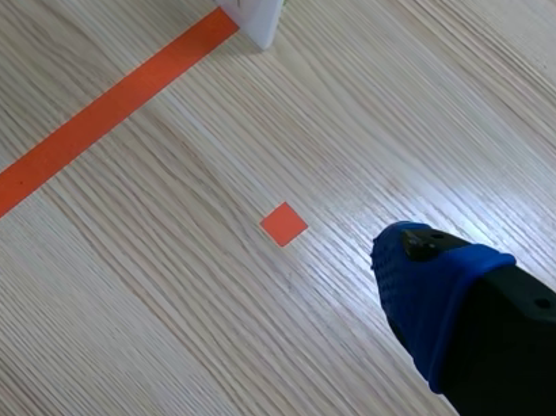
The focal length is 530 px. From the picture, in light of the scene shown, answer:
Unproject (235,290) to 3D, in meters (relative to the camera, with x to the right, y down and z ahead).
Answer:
(-0.023, 0.045, 0.284)

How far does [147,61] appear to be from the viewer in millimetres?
312

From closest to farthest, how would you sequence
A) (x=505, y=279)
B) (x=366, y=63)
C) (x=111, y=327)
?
1. (x=505, y=279)
2. (x=111, y=327)
3. (x=366, y=63)

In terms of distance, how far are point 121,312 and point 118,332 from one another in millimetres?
11

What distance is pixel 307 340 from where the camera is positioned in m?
0.284

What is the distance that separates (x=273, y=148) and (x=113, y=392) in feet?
0.524

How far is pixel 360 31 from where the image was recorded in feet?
1.127

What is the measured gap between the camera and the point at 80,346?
26.2 cm

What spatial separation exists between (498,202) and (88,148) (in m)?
0.241

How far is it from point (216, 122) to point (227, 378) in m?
0.144

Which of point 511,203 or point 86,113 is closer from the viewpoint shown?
point 86,113

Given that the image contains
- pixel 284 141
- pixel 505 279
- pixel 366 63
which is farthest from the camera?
pixel 366 63

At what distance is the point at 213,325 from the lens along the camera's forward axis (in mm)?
277

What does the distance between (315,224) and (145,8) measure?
167 millimetres

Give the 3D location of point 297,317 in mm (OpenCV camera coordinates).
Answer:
(10, 59, 286)

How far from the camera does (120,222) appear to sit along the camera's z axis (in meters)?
0.283

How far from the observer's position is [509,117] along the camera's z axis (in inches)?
13.58

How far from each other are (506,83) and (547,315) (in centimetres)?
30.8

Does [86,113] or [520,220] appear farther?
[520,220]

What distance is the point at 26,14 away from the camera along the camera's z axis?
308mm

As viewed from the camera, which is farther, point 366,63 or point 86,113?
point 366,63

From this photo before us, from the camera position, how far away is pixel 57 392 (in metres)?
0.254

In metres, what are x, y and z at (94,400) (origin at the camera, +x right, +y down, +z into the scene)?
(-0.092, 0.097, 0.256)
